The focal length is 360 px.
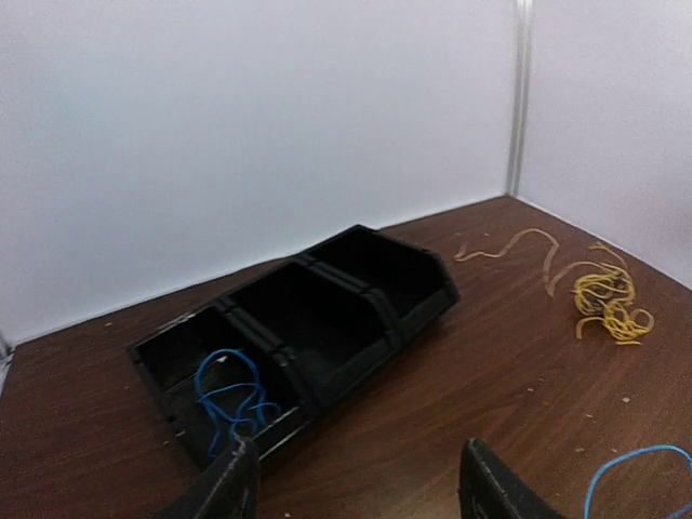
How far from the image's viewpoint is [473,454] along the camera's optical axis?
0.083 meters

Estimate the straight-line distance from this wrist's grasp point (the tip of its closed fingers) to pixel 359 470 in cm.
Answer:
24.0

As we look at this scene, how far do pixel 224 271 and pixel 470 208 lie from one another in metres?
0.535

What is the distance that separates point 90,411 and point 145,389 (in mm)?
81

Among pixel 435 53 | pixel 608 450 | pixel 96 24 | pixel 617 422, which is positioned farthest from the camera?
pixel 435 53

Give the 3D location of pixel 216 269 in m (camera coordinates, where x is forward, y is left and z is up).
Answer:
(0.609, 0.244, 0.001)

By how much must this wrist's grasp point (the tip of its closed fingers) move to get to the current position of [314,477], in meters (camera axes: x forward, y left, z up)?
(0.199, 0.039, -0.134)

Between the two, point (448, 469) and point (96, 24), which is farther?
point (96, 24)

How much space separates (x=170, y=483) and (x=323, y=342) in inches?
9.62

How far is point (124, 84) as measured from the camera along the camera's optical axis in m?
0.402

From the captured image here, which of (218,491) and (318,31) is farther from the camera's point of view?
(318,31)

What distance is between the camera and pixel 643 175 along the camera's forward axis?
1.835ft

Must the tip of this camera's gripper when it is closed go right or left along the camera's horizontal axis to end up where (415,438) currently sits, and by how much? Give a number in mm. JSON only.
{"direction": "right", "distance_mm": 57}

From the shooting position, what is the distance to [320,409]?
0.318 m

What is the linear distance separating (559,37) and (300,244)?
2.403ft

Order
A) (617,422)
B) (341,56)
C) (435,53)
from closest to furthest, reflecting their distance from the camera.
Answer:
(617,422) → (341,56) → (435,53)

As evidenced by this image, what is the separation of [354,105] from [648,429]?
2.120 feet

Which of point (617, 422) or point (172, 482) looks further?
point (617, 422)

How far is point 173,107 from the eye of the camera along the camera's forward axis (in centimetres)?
45.6

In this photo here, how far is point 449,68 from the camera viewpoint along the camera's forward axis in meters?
0.649

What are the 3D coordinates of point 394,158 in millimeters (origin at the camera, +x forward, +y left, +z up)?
(687, -75, 218)

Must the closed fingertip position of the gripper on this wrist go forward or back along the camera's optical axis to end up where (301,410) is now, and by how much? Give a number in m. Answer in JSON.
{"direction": "forward", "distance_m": 0.217}

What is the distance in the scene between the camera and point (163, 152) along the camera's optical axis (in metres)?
0.480

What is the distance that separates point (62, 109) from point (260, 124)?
31.4 centimetres

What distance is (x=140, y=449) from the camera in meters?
0.306

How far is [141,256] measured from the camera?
530mm

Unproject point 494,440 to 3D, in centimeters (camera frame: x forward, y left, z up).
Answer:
(31.0, -13.5, -16.6)
